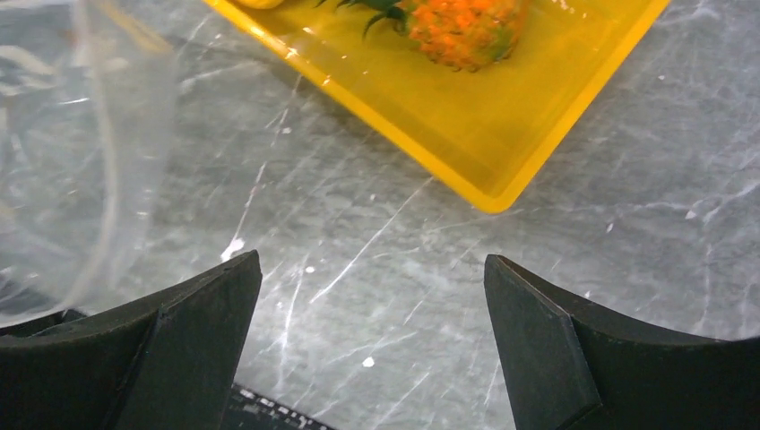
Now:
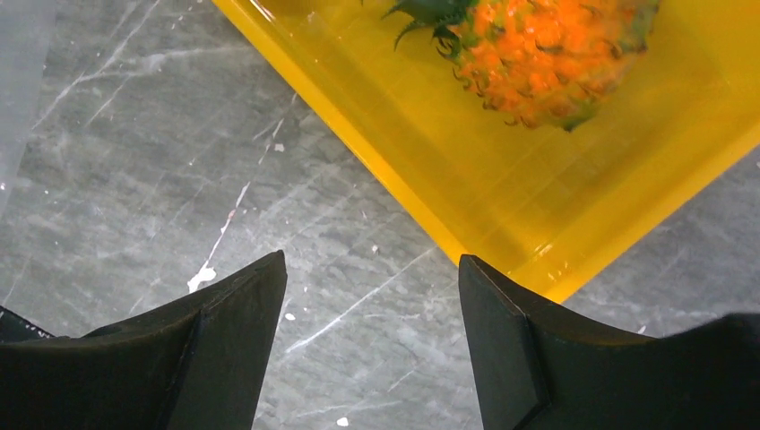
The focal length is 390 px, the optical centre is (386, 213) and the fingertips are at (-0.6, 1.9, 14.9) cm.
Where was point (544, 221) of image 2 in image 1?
[506, 152]
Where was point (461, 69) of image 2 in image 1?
[410, 33]
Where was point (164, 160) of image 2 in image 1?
[197, 157]
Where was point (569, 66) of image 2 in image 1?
[479, 3]
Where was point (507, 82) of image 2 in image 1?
[443, 31]
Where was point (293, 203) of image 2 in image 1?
[302, 172]
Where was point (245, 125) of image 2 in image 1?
[258, 119]
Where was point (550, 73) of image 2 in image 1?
[468, 12]
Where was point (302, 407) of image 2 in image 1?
[330, 353]
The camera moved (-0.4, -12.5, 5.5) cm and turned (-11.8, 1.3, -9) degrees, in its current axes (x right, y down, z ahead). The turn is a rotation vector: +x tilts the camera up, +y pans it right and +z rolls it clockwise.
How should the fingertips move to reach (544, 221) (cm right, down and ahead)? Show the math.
In image 1: (506, 152)
Lens distortion: small
Without the rotation = (506, 152) rotated by (11.8, -1.3, 9) degrees = (517, 87)
Parallax in y = 87 - 221 = -134 px
Pixels from centre = 87 - 213 = -126 px
Depth = (focal length * move down - pixels from centre * move ahead) / parallax = (390 * (-12.5) - (-126) * 5.5) / (-134) = (-4875 - (-693)) / (-134) = -4182 / (-134) = 31.2 cm
Right of the camera = (x - centre x) * depth / focal length = (544 - 386) * 31.2 / 390 = 12.6 cm
Down from the camera = (y - centre y) * depth / focal length = (221 - 213) * 31.2 / 390 = 0.6 cm
From the fingertips = (right, down, depth) - fingertips = (12.6, 0.6, 31.2) - (-0.6, 1.9, 14.9) = (13.2, -1.3, 16.3) cm
Would closing now pinch that exact spot? no
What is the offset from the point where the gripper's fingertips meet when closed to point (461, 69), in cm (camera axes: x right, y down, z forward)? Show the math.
In image 1: (410, 33)
Lens distortion: small
Without the rotation = (410, 33) rotated by (11.8, -1.3, 9) degrees = (442, -69)
Parallax in y = -69 - 69 = -138 px
Pixels from centre = -69 - 213 = -282 px
Depth = (focal length * move down - pixels from centre * move ahead) / parallax = (390 * (-12.5) - (-282) * 5.5) / (-138) = (-4875 - (-1551)) / (-138) = -3324 / (-138) = 24.1 cm
Right of the camera = (x - centre x) * depth / focal length = (461 - 386) * 24.1 / 390 = 4.6 cm
Down from the camera = (y - centre y) * depth / focal length = (69 - 213) * 24.1 / 390 = -8.9 cm
From the fingertips = (right, down, depth) - fingertips = (4.6, -8.9, 24.1) - (-0.6, 1.9, 14.9) = (5.2, -10.8, 9.2) cm
Would closing now pinch that exact spot? no
